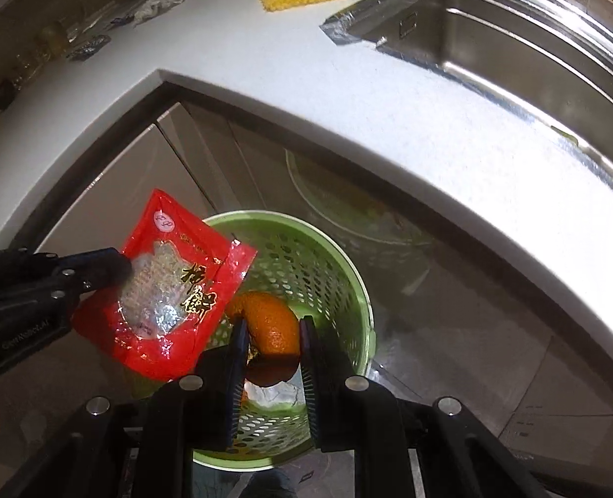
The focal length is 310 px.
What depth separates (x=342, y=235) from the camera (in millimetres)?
296

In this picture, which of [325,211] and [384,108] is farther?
[325,211]

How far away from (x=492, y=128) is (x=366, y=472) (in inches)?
7.04

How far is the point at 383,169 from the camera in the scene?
6.01 inches

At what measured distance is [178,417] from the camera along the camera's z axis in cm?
5.9

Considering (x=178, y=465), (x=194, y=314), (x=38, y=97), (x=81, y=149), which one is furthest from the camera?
(x=38, y=97)

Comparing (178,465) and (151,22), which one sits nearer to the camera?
(178,465)

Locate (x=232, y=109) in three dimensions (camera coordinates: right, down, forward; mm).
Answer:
(-60, -119, 234)

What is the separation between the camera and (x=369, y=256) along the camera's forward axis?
0.932 ft

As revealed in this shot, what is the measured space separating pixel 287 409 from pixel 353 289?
28.2 cm

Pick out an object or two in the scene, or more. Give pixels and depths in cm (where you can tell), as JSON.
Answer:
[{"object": "green basket", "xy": [333, 270], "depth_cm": 31.4}, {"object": "steel sink", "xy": [495, 32]}, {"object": "orange peel", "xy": [270, 320], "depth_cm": 11.2}]

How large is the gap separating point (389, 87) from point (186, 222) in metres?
0.165

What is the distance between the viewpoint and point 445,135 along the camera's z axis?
5.75 inches

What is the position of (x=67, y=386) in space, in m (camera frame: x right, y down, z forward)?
(-0.364, 0.218, 0.330)

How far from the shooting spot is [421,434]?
0.065 metres

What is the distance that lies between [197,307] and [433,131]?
18.3 cm

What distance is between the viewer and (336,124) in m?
0.158

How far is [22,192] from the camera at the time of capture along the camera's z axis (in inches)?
7.42
